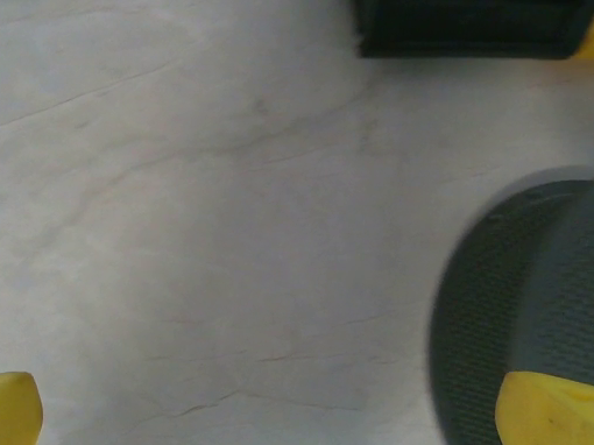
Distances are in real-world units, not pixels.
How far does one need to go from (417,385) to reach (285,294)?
8.1 cm

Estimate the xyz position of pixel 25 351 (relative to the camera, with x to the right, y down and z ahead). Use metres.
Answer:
(-0.122, 0.058, 0.196)

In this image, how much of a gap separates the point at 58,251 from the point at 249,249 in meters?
0.090

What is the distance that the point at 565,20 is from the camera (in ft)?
0.776

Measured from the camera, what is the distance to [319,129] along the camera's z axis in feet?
0.797

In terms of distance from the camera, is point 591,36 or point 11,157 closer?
point 11,157

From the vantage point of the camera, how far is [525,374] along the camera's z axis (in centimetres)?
9.0

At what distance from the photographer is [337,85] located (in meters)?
0.249

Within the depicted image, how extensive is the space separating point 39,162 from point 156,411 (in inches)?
5.10

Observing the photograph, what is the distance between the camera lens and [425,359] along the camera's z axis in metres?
0.237

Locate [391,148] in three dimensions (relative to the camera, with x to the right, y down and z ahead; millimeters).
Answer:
(51, -40, 250)

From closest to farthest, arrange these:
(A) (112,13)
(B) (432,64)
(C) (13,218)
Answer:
(C) (13,218)
(A) (112,13)
(B) (432,64)

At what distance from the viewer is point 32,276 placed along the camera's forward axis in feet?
0.659

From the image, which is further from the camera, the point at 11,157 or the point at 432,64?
the point at 432,64

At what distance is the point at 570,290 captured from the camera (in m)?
0.183

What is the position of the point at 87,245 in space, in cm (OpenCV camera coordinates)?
(-9.8, 1.1, 20.8)

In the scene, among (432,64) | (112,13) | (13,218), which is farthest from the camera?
(432,64)

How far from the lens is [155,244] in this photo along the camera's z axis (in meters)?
0.216

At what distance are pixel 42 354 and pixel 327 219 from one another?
0.149 metres

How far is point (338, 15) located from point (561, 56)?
0.120m

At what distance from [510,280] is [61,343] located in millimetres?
200

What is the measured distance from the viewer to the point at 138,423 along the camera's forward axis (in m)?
0.202

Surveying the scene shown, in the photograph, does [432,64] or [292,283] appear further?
[432,64]
